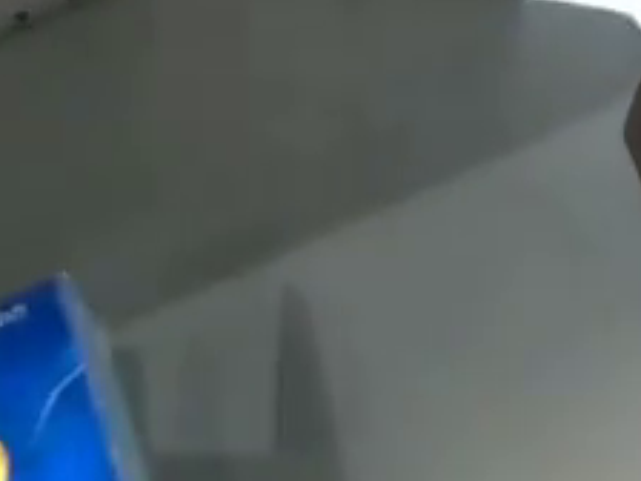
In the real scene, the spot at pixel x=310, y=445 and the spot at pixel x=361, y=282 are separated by fifty-eight millimetres, point to point.
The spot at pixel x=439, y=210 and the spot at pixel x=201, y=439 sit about one hundred fourteen millimetres from each other.
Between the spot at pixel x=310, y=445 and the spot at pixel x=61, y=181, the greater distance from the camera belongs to the spot at pixel x=61, y=181.
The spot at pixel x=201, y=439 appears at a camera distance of three hundred eleven millimetres.
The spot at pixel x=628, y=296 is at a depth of three hundred twenty-five millimetres.
